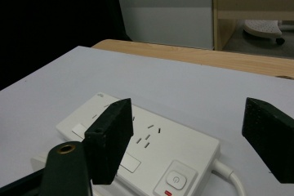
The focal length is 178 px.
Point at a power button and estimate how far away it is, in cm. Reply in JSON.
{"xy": [177, 180], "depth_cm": 16.4}
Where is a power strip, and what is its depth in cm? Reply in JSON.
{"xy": [140, 141], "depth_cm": 20.6}
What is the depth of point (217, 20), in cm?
131.6
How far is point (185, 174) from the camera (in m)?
0.168
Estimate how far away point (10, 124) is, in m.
0.309
